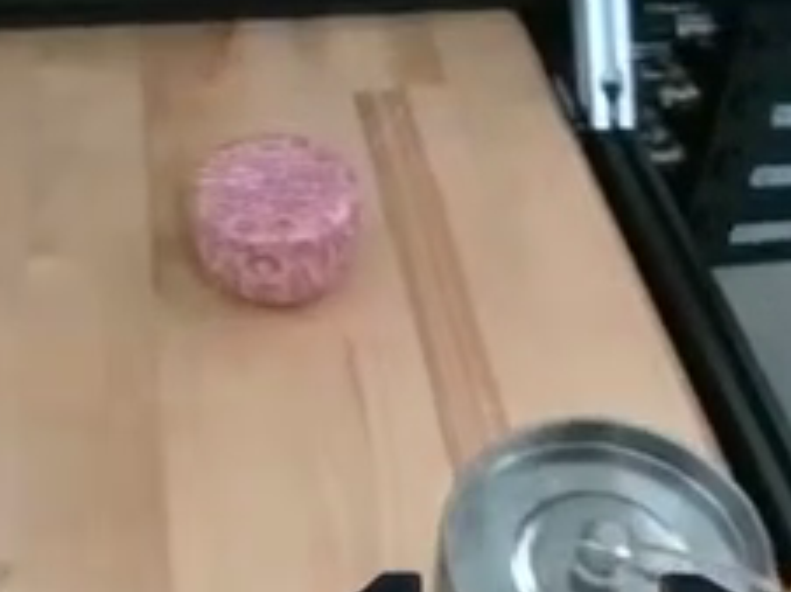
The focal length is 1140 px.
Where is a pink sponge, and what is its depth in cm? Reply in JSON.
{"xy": [274, 183], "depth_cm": 41.4}
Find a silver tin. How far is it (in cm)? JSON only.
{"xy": [586, 488], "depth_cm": 27.2}
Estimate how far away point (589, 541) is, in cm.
26.3
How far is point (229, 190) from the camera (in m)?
0.409
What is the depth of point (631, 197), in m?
0.485
